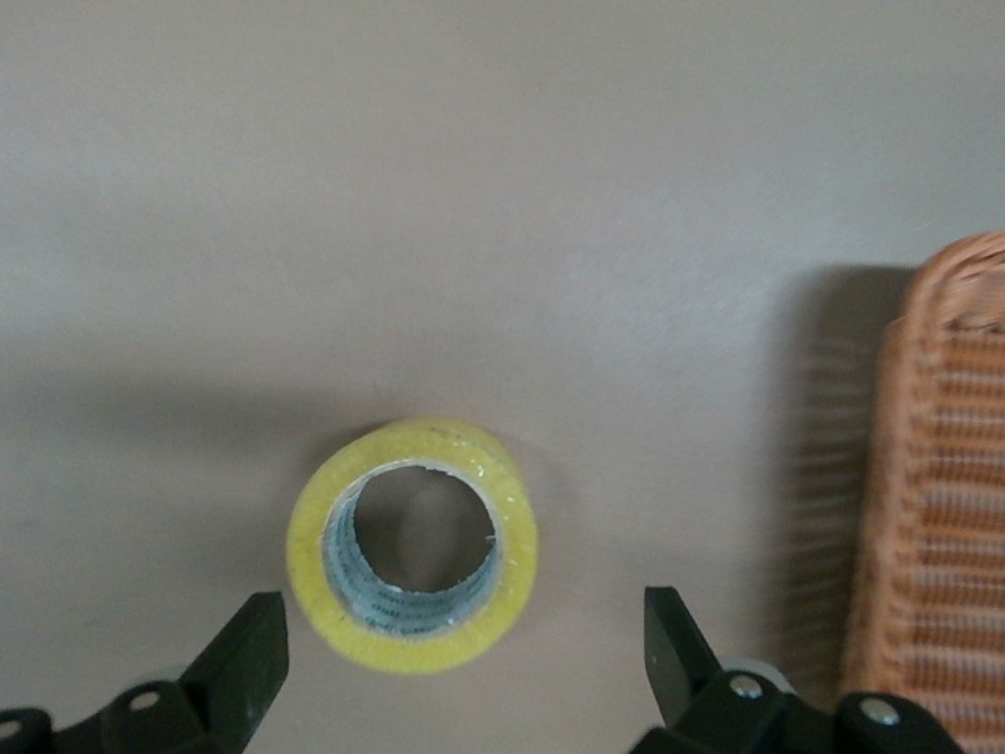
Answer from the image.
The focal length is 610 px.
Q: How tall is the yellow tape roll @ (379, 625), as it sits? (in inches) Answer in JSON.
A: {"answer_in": 1.6}
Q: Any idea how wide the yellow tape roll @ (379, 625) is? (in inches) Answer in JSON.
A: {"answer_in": 4.1}
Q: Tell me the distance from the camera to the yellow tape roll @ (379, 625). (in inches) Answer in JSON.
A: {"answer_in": 10.3}
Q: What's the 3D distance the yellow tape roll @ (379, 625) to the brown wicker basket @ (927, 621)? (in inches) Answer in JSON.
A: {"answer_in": 10.4}
